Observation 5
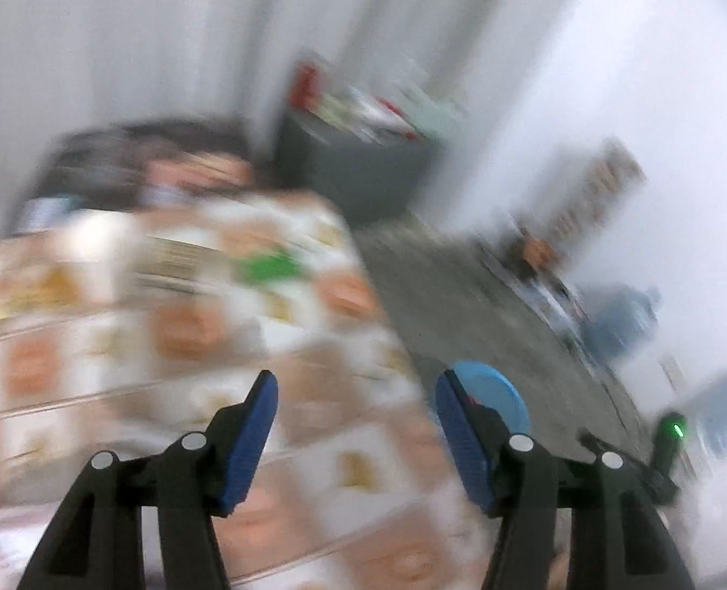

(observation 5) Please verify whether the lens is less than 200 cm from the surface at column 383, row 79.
yes
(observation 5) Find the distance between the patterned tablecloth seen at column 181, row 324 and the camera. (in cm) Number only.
31
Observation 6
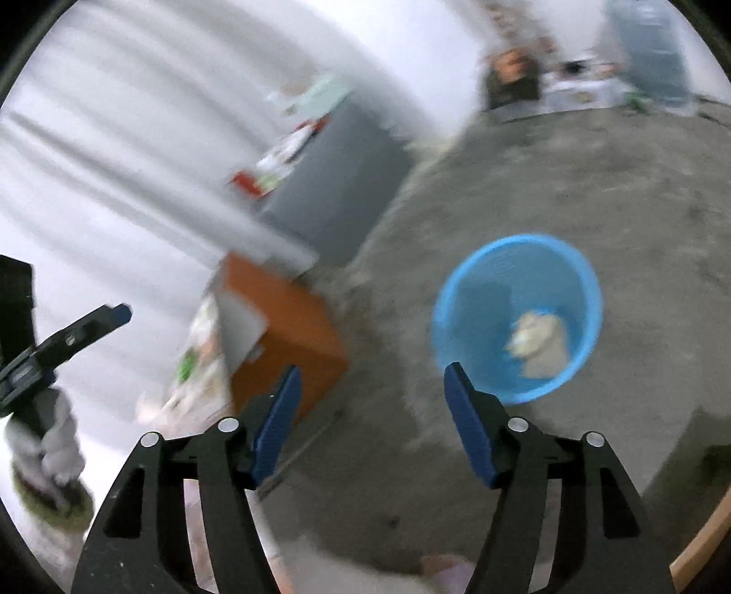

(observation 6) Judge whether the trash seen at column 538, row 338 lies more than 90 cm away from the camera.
no
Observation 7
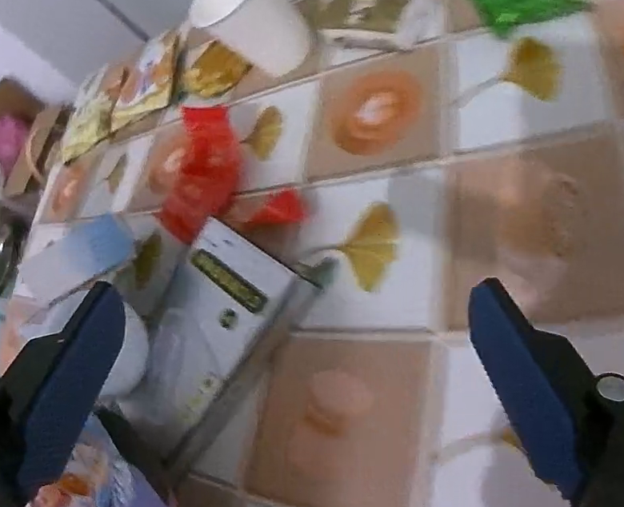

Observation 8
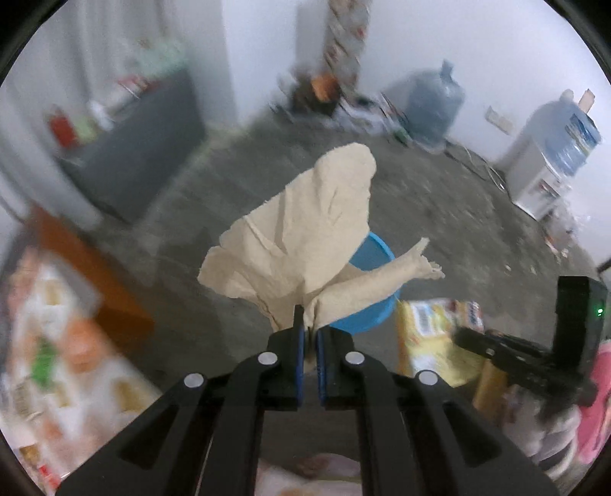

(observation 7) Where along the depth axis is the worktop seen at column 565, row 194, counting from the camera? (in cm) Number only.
21
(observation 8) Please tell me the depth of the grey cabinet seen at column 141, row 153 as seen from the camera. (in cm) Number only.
62
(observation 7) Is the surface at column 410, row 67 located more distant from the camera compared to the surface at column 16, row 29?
no
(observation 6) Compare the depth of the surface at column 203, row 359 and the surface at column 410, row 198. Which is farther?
surface at column 410, row 198
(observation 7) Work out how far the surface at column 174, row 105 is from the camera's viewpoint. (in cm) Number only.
46
